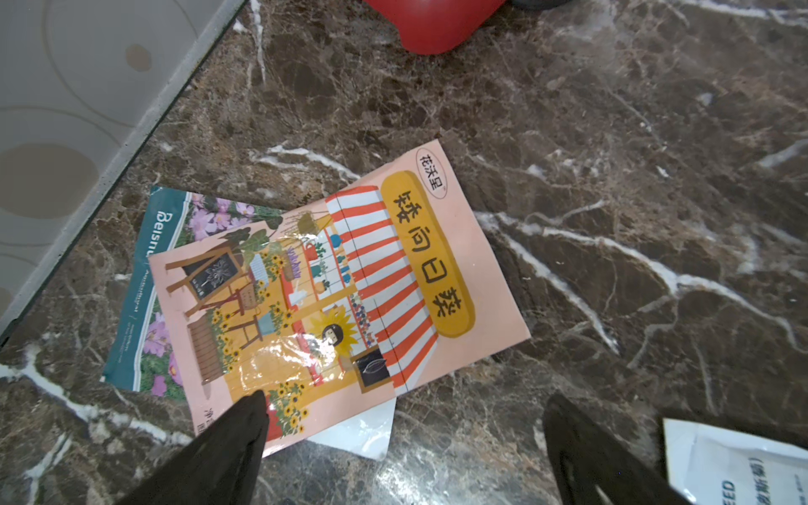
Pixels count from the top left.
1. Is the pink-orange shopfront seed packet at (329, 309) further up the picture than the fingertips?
yes
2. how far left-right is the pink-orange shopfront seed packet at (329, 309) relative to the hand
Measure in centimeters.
3.7 cm to the left
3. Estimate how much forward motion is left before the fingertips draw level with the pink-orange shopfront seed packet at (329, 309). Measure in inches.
2.3 in
